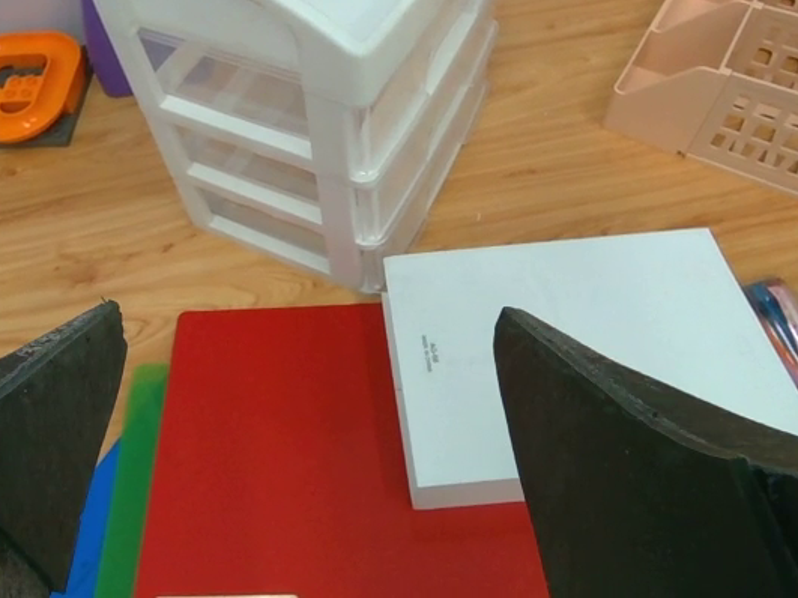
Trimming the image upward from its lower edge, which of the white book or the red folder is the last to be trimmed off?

the white book

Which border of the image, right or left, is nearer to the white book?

right

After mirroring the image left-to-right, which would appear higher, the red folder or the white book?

the white book

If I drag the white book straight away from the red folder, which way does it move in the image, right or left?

right

